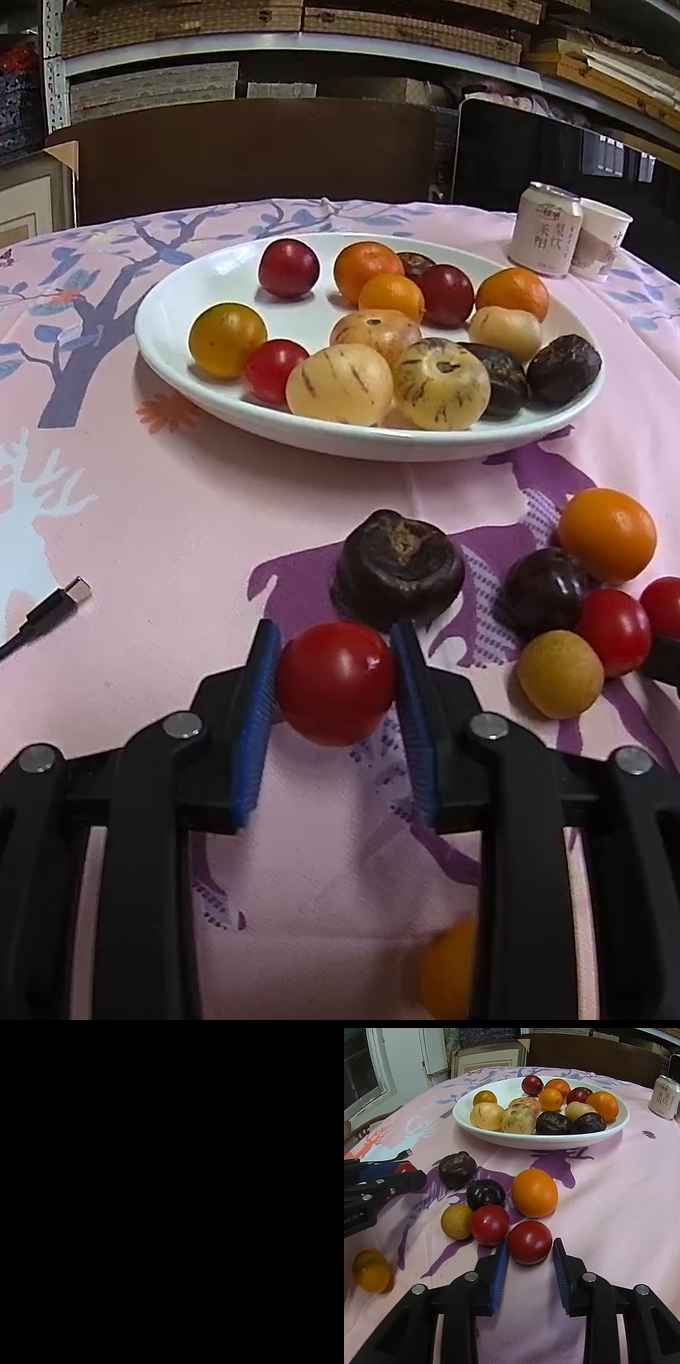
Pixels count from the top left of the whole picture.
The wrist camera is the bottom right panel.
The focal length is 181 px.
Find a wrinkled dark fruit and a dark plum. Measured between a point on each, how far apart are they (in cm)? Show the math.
Wrinkled dark fruit: at (457, 1169), depth ~ 15.8 cm
Dark plum: at (485, 1195), depth ~ 13.4 cm
Difference across the image ~ 4.3 cm
Depth difference = 15.8 - 13.4 = 2.4 cm
Total distance = sqrt(difference across the image**2 + depth difference**2) = sqrt(4.3**2 + 2.4**2) = 4.9 cm
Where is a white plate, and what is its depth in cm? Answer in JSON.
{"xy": [527, 1140], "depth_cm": 15.6}
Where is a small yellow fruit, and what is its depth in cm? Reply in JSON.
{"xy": [457, 1221], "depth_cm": 12.2}
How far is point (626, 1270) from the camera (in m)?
0.11
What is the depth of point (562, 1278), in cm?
8.5
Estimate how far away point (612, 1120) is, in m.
0.21
